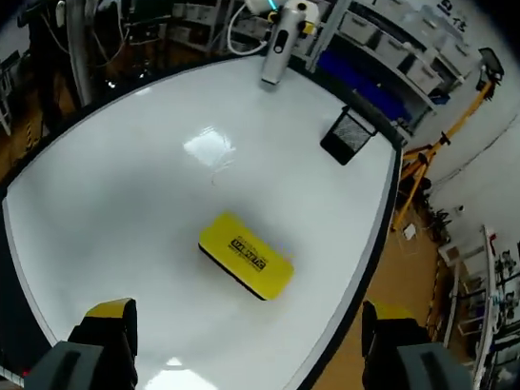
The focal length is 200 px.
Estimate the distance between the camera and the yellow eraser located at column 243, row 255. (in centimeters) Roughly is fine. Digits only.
22
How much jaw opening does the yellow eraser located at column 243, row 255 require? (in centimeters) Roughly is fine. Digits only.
5
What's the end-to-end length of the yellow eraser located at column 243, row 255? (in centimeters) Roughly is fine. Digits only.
11
